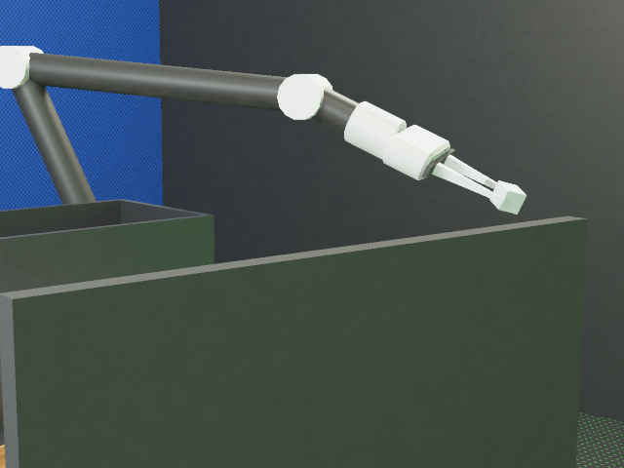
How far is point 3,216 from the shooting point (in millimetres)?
1306

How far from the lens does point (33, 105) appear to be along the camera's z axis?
146.3 centimetres

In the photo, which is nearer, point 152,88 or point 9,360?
point 9,360

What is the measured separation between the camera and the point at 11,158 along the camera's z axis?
180.25 inches

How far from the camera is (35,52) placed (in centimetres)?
148.5

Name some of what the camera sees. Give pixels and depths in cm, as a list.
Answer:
- cube [509, 196]: 130.8 cm

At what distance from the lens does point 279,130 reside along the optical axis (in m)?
4.86

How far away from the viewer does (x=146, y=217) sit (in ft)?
4.49

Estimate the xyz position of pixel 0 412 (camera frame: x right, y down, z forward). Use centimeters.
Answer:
(-32.2, 18.5, 112.4)

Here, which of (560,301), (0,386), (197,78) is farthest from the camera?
(197,78)

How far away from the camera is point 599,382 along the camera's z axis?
4104 mm

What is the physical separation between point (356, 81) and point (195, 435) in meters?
3.96

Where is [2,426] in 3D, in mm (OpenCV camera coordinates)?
(-321, 199, 1127)

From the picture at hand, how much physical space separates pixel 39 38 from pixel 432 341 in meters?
4.10

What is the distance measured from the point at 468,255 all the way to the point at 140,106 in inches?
175.12

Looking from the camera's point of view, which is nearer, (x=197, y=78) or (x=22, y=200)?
(x=197, y=78)

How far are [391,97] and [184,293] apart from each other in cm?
386.7

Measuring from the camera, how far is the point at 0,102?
4.51 metres
